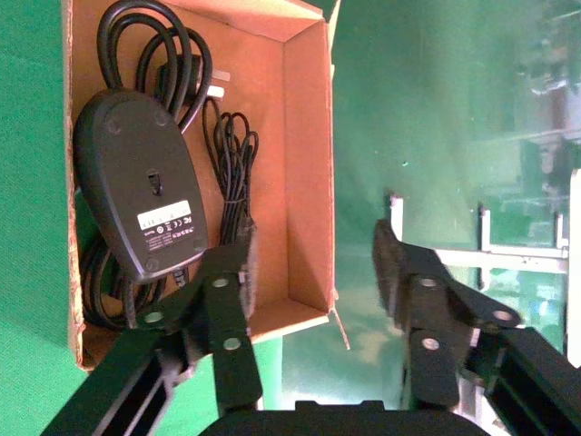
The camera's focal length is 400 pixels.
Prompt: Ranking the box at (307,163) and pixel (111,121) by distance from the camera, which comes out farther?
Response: box at (307,163)

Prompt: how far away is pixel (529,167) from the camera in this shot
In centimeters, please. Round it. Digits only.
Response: 298

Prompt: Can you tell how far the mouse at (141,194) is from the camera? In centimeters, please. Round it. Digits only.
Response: 21

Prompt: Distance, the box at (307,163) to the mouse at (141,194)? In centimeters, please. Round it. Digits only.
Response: 16

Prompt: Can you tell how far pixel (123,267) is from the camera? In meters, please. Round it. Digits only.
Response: 0.21

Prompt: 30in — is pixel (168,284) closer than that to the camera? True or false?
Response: True.

